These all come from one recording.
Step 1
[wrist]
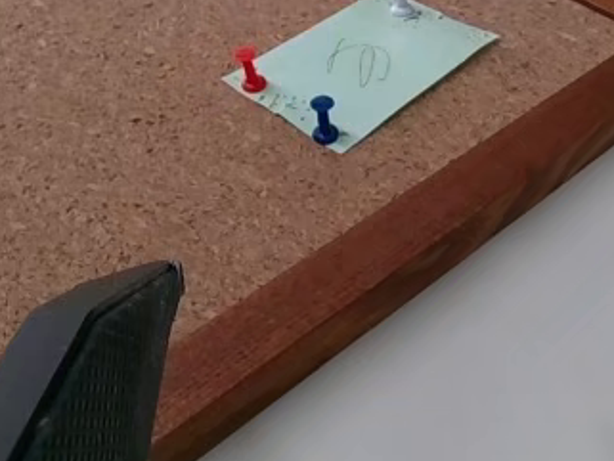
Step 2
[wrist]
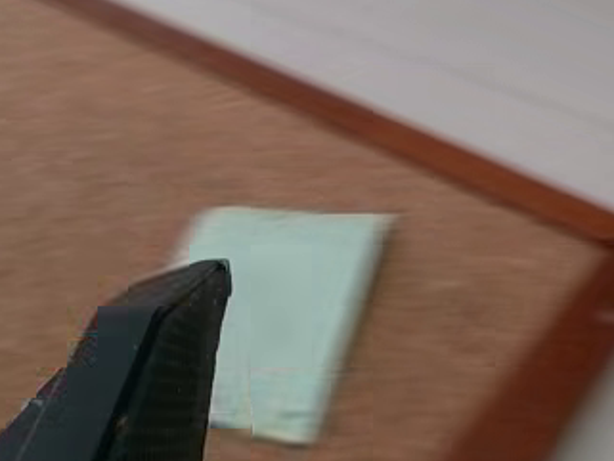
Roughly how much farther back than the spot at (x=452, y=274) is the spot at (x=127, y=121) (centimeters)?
6.3 centimeters.
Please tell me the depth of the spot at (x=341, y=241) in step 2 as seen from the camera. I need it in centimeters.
21.0 centimeters.
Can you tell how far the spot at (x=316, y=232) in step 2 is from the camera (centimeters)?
21.5 centimeters.
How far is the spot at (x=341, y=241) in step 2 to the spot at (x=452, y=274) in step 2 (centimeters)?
3.2 centimeters.
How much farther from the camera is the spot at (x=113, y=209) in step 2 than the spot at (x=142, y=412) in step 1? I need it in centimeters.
14.1 centimeters.
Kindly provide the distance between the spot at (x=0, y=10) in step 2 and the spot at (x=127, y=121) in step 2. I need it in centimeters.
12.2 centimeters.
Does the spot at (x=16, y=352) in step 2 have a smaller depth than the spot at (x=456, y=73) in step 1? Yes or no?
Yes.
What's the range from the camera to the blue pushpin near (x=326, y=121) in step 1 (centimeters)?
20.6 centimeters.
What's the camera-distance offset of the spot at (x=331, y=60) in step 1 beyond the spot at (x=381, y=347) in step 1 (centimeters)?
3.8 centimeters.
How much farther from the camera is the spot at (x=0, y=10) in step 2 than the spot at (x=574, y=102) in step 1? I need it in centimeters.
13.0 centimeters.
